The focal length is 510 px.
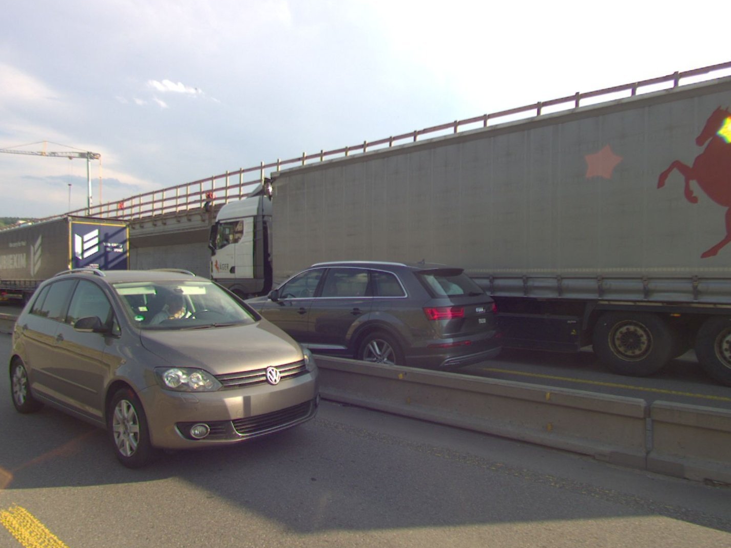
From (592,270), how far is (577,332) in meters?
0.95

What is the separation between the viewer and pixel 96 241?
21.6m

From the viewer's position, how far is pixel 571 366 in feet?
27.4

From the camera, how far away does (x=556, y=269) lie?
8193 millimetres

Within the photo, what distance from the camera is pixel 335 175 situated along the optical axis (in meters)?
11.1

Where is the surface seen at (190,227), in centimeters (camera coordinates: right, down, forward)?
(-933, -240, 2707)

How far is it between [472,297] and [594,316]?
3.24 m

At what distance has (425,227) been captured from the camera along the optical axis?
9693mm

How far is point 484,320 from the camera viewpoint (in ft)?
19.3

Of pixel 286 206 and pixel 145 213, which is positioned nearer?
pixel 286 206

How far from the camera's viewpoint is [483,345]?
6.00 metres

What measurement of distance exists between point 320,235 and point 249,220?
2.72 meters

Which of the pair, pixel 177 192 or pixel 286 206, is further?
pixel 177 192

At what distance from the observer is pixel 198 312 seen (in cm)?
589

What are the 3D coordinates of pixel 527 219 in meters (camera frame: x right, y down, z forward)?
(2.64, -0.86, 8.42)

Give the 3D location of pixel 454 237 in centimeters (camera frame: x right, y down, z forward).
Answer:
(161, -63, 930)

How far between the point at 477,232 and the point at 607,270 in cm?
217

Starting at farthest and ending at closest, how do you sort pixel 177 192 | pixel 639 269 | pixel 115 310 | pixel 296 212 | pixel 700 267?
pixel 177 192 → pixel 296 212 → pixel 639 269 → pixel 700 267 → pixel 115 310

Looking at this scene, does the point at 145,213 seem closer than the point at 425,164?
No

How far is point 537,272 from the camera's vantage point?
8.32m

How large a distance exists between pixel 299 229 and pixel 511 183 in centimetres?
519

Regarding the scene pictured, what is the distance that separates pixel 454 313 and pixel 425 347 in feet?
1.95

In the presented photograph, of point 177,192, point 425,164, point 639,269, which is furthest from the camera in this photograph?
point 177,192
